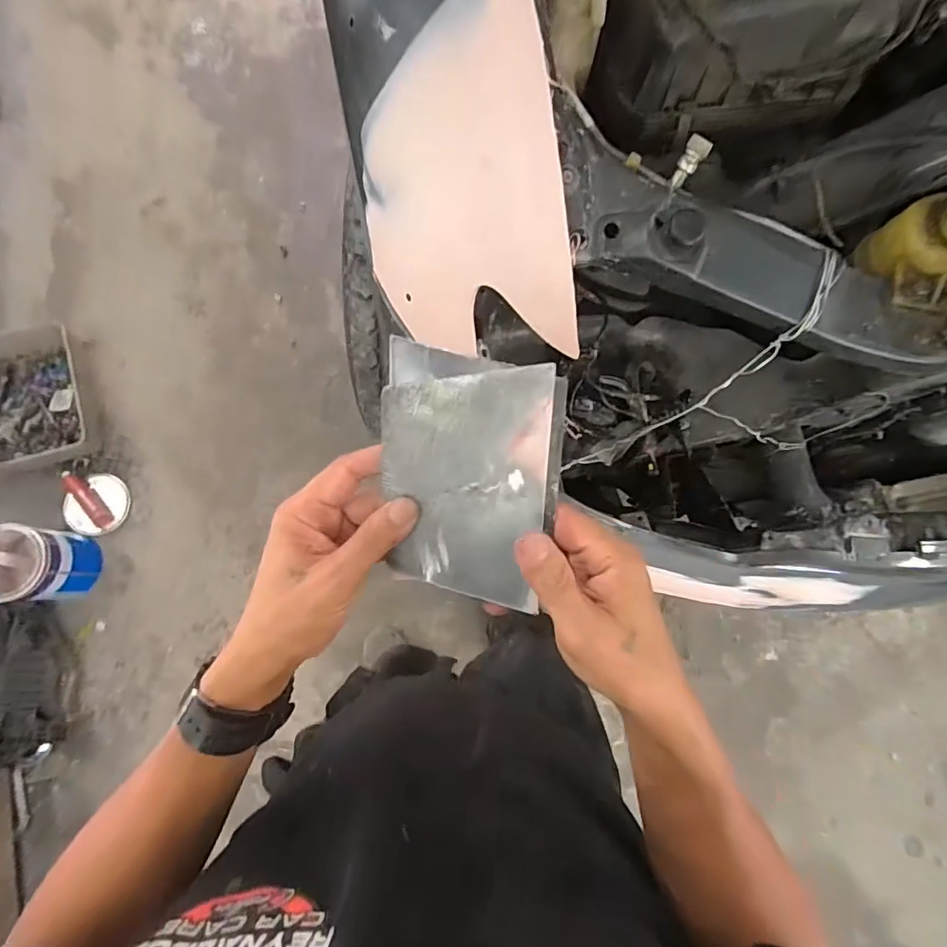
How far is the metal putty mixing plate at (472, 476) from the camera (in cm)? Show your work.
Edge pixels: (477, 357), (477, 599)
Actual span: about 14.2 cm
Span in the image = 599 - 357 = 242 px
Focal length: about 520 px
Distance = focal length * actual span / span in the image = 520 * 14.2 / 242 = 30.5 cm
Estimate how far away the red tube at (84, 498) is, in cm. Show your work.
Edge pixels: (63, 472), (110, 526)
Actual span: about 20.1 cm
Span in the image = sqrt((110 - 63)^2 + (526 - 472)^2) = 72 px
Distance = focal length * actual span / span in the image = 520 * 20.1 / 72 = 145.2 cm
